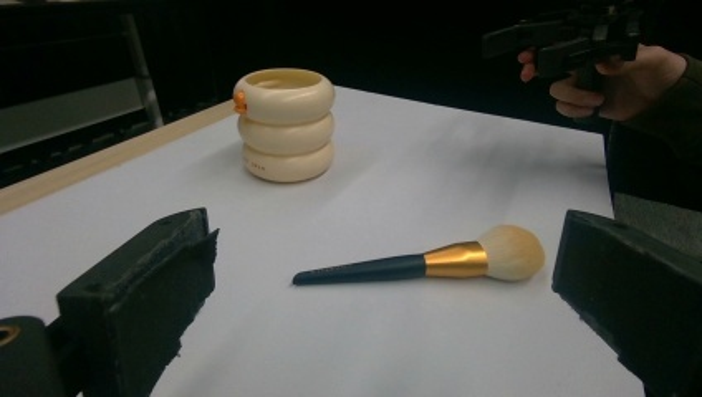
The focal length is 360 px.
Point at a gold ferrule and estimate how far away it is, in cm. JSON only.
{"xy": [457, 260], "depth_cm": 26.9}
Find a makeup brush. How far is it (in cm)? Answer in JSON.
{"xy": [504, 257], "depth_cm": 26.4}
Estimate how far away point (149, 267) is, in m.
0.062
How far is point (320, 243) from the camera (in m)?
0.308
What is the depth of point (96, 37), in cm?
151.1
